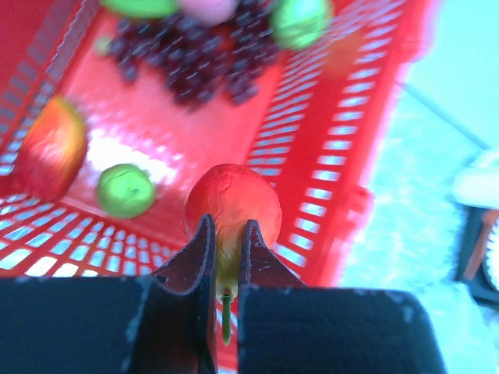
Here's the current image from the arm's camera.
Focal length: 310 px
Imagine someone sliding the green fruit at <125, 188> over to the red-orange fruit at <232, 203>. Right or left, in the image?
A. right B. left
A
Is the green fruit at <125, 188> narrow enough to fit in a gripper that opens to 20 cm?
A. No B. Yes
B
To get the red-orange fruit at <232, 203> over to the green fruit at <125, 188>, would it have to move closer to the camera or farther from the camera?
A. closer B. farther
B
